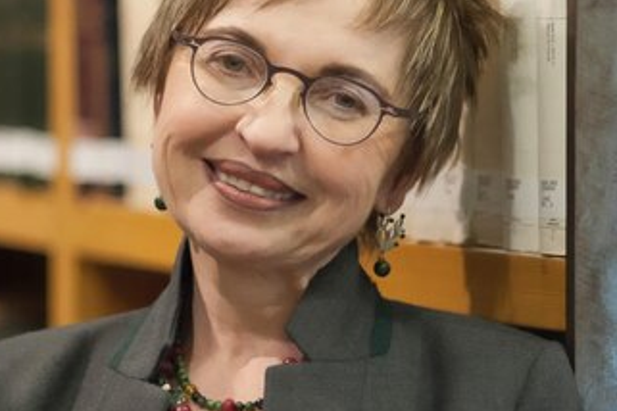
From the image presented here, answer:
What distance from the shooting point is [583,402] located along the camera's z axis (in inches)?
69.8

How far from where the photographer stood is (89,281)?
274 centimetres

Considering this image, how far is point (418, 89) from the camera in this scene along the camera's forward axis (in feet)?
5.69

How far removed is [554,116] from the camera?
1.85 m

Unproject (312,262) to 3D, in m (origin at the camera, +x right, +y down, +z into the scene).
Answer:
(0.00, 0.05, 1.76)

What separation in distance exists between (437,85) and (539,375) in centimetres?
26

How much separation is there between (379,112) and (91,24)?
0.98 meters

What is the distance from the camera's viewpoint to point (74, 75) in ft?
8.80

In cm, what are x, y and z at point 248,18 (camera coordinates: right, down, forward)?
(-5, -16, 170)

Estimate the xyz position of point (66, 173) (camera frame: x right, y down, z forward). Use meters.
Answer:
(-0.32, -0.04, 2.72)

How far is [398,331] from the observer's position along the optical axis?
5.81ft

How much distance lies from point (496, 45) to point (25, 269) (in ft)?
6.44

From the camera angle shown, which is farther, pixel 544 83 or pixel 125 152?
pixel 125 152

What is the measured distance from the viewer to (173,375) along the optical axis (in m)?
1.80

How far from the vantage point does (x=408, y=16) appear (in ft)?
5.67

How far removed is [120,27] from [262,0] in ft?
2.88

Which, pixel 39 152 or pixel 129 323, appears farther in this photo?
pixel 39 152

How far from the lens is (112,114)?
2585 mm

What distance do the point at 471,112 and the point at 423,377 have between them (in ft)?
1.09

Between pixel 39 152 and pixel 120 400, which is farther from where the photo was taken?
pixel 39 152

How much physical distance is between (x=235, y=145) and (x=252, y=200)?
0.05m
